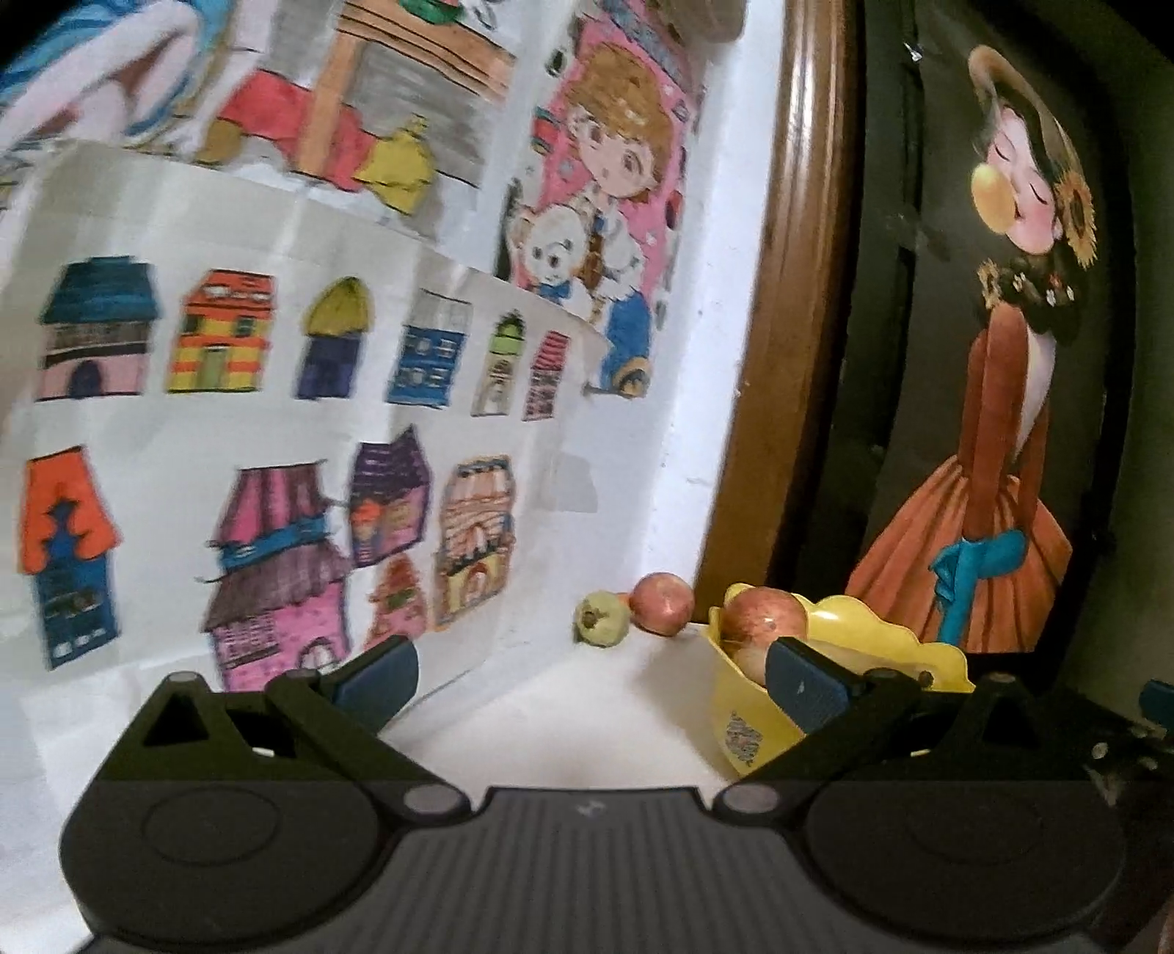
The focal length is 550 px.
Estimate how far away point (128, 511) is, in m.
0.145
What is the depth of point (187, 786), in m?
0.049
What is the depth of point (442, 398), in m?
0.280
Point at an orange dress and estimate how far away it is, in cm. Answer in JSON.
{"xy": [972, 498], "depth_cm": 76.0}
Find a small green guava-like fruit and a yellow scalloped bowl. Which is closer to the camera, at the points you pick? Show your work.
Small green guava-like fruit: at (601, 617), depth ~ 49.2 cm
Yellow scalloped bowl: at (752, 730), depth ~ 30.3 cm
Compare the depths: 30.3 < 49.2
Closer to the camera: yellow scalloped bowl
